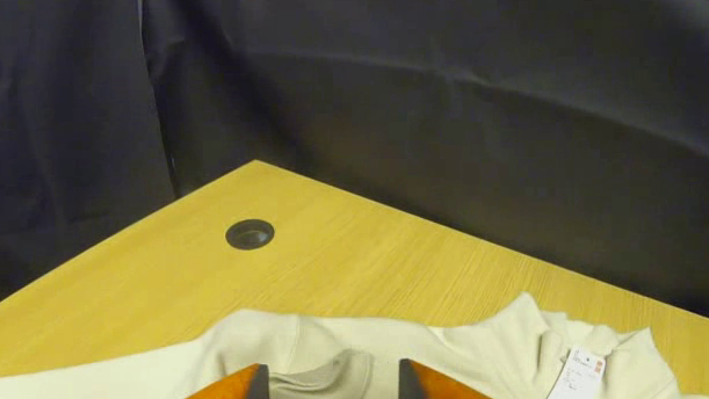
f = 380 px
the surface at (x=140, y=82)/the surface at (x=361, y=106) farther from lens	surface at (x=140, y=82)
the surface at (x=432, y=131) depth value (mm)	389
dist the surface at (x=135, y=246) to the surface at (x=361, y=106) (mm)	332
